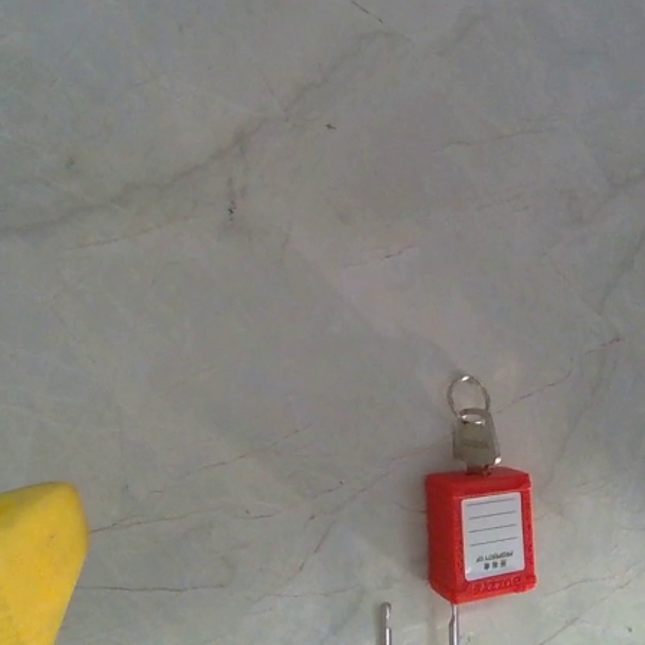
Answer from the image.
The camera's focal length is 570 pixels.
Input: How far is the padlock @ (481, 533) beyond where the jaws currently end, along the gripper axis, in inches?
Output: 3.4 inches forward.
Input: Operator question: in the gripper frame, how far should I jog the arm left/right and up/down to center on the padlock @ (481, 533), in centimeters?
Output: You'd move 4.4 centimeters to the right and 10.2 centimeters down.
